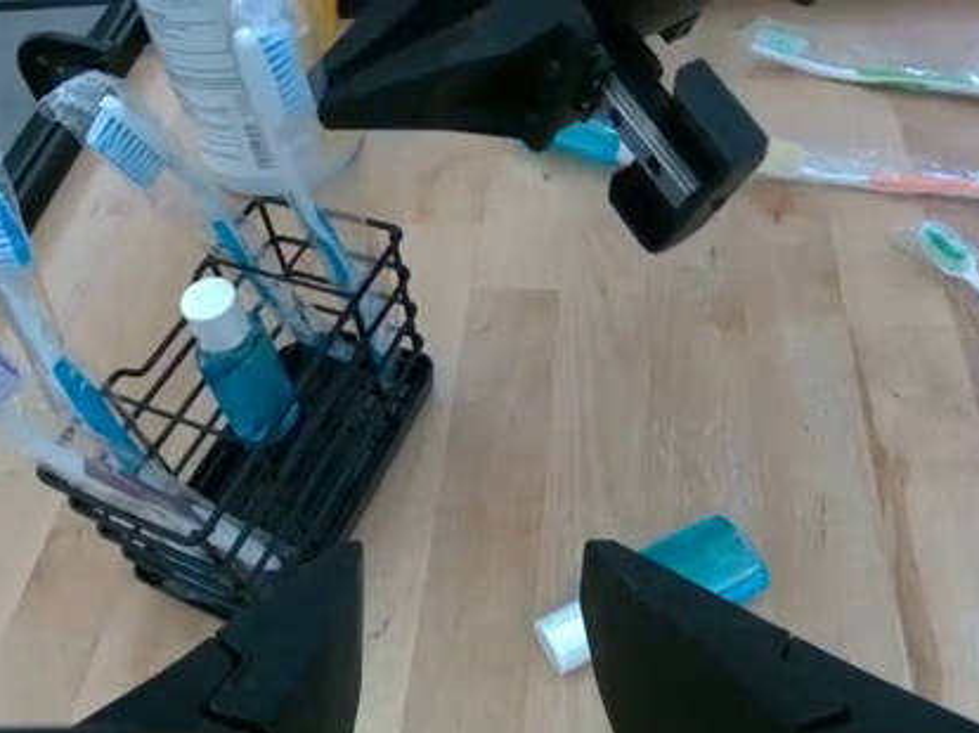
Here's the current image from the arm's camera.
Q1. Is the white cap at <216, 318> in the direction the gripper goes when it moves left in the camera image?
A1. yes

Q2. Swinging the camera right or left would put the white cap at <216, 318> farther from the centre of view. Which is it?
A2. right

